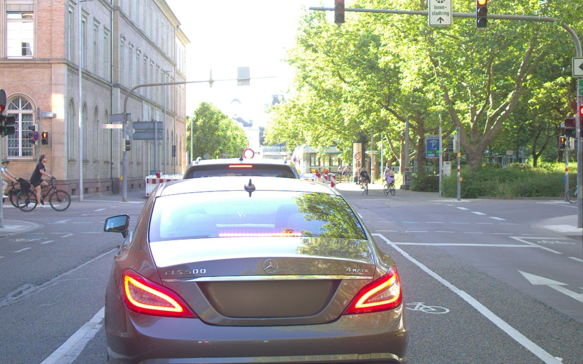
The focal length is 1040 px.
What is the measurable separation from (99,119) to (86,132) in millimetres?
3355

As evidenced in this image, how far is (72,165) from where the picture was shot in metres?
44.3

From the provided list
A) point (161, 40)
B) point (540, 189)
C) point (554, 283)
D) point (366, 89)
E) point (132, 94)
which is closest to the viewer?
point (554, 283)

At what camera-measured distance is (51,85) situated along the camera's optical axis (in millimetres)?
44346

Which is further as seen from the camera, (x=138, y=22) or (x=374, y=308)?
(x=138, y=22)

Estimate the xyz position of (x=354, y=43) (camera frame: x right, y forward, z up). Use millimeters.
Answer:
(4538, 72913, 9374)

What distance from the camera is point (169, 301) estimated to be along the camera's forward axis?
18.7 feet

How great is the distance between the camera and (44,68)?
44.3m

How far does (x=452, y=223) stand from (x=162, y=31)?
4737 cm

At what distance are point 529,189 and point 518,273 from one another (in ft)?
113

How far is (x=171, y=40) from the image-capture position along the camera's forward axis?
78669mm

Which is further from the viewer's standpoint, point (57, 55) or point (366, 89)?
point (366, 89)

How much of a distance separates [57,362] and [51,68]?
123ft

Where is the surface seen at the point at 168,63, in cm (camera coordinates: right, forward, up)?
(-873, 7493, 820)

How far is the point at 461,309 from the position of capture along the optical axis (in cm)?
1123

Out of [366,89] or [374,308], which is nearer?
[374,308]

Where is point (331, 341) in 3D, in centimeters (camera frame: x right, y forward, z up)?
(22, 558, -87)

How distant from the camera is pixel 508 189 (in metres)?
49.5

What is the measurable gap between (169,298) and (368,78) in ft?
208

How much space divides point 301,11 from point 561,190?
93.9 feet

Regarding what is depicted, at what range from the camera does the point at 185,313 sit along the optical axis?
5662 millimetres

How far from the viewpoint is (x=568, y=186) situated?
47882mm

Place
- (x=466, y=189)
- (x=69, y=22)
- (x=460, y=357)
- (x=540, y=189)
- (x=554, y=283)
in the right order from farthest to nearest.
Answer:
(x=466, y=189), (x=540, y=189), (x=69, y=22), (x=554, y=283), (x=460, y=357)
